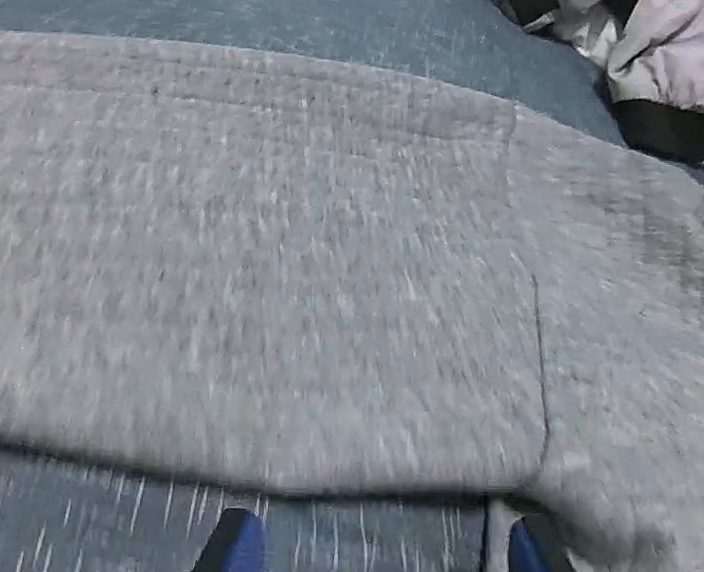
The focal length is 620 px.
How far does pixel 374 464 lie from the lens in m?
0.135

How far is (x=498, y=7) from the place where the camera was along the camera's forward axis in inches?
18.09

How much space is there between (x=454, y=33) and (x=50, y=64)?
10.60 inches

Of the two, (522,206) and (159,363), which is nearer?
(159,363)

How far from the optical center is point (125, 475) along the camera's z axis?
0.127 m

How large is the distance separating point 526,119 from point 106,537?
9.59 inches

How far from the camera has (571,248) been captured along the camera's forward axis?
9.27 inches

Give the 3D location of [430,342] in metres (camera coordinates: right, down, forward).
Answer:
(0.022, 0.016, 0.171)

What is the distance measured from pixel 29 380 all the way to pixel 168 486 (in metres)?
0.039

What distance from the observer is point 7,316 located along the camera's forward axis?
128mm

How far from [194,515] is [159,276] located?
0.061m

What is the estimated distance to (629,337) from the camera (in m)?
0.217

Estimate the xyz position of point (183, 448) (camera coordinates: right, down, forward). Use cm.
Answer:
(-3.6, 3.3, 12.3)

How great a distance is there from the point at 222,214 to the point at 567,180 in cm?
16.4

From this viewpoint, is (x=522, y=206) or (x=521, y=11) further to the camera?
(x=521, y=11)

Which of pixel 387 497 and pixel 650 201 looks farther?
pixel 650 201

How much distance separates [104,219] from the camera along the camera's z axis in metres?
0.159

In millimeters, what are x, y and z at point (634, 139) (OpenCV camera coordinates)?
(194, -107, 390)

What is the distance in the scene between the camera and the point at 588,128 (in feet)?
1.189

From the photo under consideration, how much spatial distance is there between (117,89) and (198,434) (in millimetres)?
126

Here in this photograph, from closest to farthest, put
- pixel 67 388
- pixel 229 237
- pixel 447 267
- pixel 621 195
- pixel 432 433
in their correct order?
pixel 67 388, pixel 432 433, pixel 229 237, pixel 447 267, pixel 621 195

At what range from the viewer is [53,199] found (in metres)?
0.156

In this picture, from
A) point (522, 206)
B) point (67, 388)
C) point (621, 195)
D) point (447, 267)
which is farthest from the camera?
point (621, 195)
